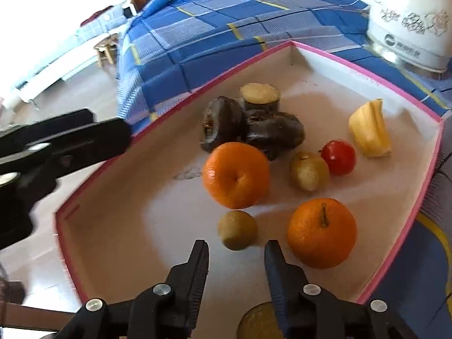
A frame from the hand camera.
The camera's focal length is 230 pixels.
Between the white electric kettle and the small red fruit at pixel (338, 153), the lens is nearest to the small red fruit.
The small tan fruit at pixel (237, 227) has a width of 2.3 centimeters.
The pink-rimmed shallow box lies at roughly 16.2 centimeters from the camera.
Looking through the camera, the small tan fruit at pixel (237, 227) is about 12.7 centimeters away.
